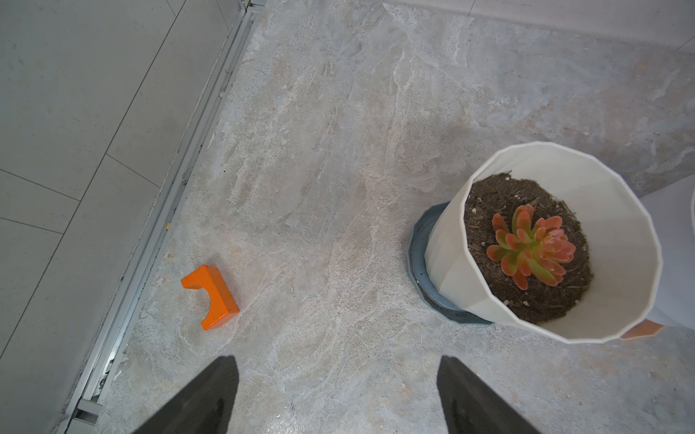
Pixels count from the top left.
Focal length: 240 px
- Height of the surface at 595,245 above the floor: 9.6 cm.
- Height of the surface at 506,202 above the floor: 8.5 cm.
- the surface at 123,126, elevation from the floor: 4.6 cm.
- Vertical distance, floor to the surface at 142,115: 3.4 cm.
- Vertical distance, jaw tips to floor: 19.0 cm.
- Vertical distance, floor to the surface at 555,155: 11.9 cm.
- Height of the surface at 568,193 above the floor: 9.7 cm.
